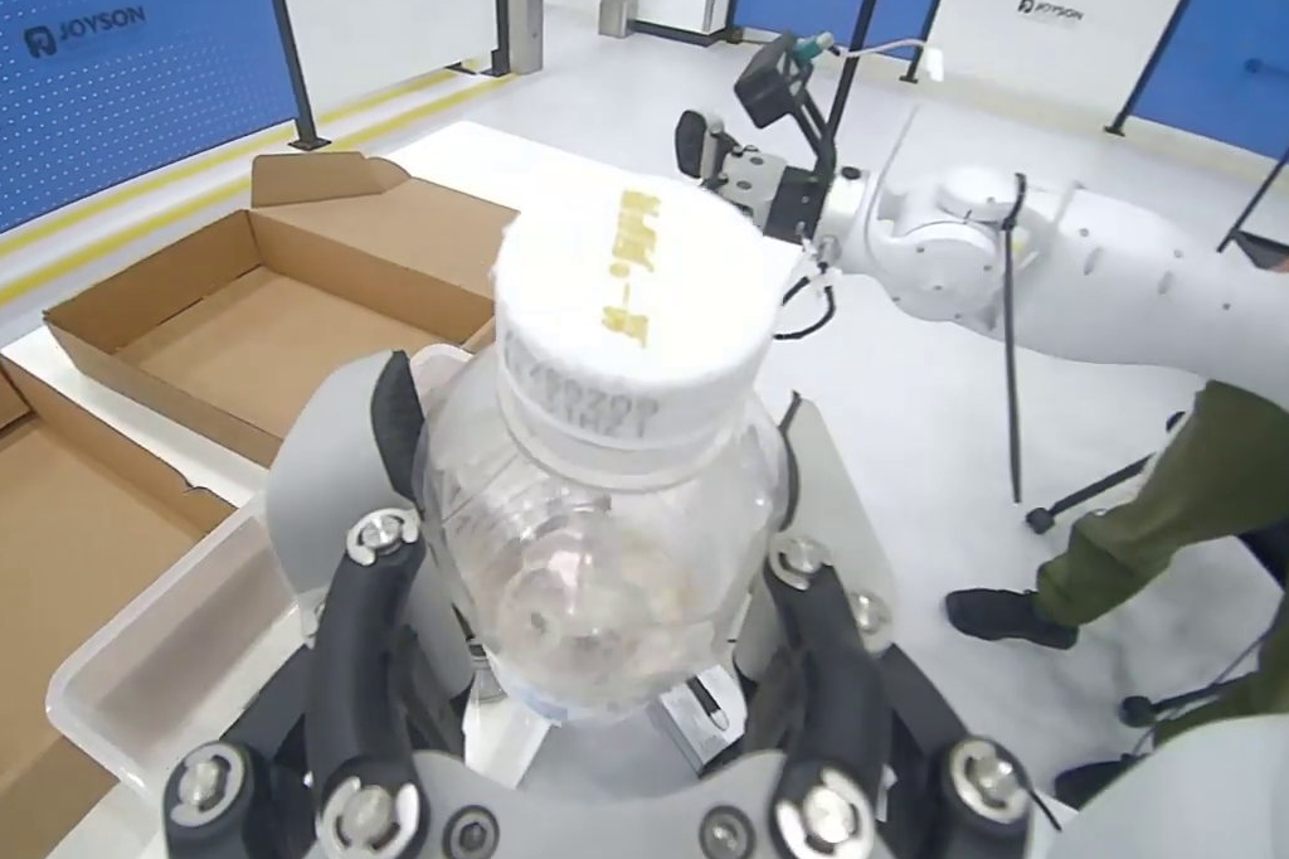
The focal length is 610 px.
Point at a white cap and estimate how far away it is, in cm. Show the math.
Position in the image: (637, 311)
Opposite edges: (498, 332), (773, 322)
Apparent size = √((773 − 498)² + (332 − 322)²) = 275 px
Physical size ≈ 3.5 cm
Distance from the camera = focal length × physical size / apparent size = 610 × 3.5 / 275 = 7.8 cm
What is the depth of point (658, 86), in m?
3.842
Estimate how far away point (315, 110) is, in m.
2.765
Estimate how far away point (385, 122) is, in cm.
302.2
